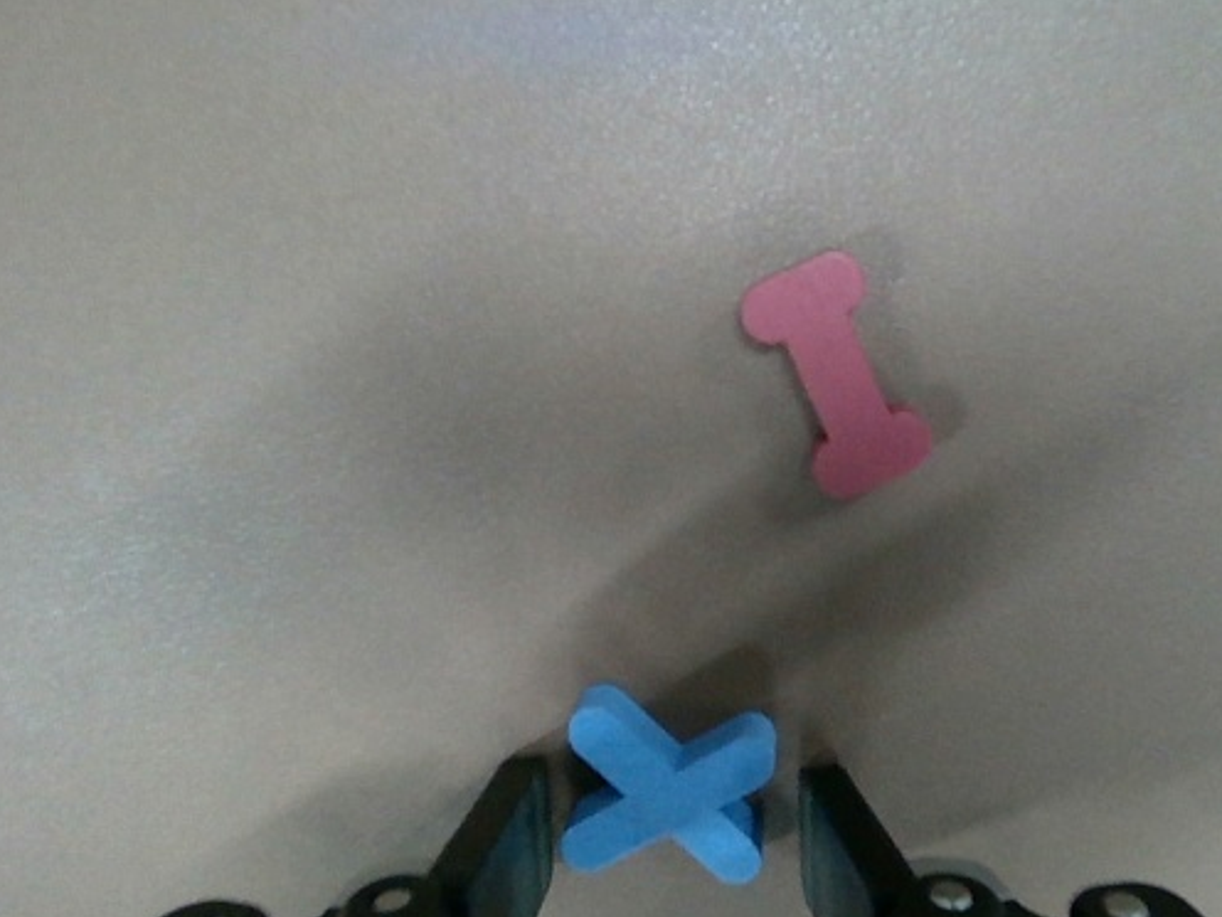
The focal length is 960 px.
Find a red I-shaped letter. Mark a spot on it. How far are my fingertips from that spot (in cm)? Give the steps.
Where the fingertips would meet: at (676, 804), depth: about 16.4 cm
Red I-shaped letter: at (838, 375), depth: about 12.7 cm
Forward = object depth - fingertip depth = 12.7 - 16.4 = -3.7 cm
Right of the fingertips: about 2.4 cm
Down from the fingertips: about -7.1 cm
Total distance = sqrt(forward^2 + right^2 + down^2) = sqrt((-3.7)^2 + 2.4^2 + (-7.1)^2) = 8.4 cm
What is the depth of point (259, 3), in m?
0.12
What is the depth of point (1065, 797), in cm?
14.8
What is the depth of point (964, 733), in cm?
14.6
